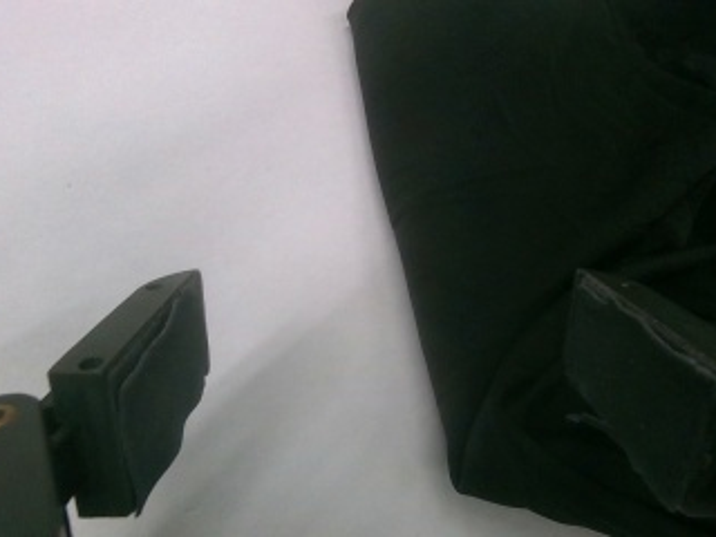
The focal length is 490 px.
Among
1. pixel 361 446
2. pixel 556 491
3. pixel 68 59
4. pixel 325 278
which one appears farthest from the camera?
pixel 68 59

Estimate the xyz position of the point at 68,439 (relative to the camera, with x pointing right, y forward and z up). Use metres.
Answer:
(-0.037, 0.059, -0.022)

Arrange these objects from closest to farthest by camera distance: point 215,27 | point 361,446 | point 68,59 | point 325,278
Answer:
point 361,446
point 325,278
point 68,59
point 215,27

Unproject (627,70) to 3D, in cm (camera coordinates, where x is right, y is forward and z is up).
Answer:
(10.6, 19.4, 7.8)

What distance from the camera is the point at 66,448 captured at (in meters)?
0.06

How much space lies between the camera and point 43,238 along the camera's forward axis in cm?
13.5

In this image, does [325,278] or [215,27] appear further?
[215,27]

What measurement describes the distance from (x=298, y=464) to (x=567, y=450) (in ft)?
0.21

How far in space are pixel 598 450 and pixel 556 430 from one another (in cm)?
1.0

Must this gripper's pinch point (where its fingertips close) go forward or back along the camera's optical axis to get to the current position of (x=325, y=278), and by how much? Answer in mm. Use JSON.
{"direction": "forward", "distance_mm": 36}

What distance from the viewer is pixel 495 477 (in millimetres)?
105

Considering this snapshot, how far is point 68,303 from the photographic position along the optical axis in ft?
0.42

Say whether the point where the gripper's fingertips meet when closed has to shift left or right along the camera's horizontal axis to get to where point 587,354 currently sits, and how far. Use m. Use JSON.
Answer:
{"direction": "right", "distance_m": 0.035}

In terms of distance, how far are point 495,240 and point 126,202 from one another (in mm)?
115

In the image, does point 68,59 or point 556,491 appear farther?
point 68,59

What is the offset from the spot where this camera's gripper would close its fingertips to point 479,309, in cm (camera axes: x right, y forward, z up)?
(2.8, 2.3, -0.5)

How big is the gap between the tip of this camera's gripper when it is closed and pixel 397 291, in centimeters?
3.9

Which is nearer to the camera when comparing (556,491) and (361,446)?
(556,491)

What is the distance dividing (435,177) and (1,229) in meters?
0.13

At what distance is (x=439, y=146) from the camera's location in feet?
0.57

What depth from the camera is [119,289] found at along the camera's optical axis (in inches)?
5.21

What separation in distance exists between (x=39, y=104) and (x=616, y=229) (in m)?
0.20

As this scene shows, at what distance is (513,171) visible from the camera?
169mm

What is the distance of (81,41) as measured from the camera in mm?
176

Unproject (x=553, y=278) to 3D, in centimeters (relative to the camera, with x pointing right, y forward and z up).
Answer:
(5.6, 14.2, -0.3)

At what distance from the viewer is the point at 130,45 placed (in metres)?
0.18

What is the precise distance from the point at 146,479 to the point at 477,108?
0.529 feet
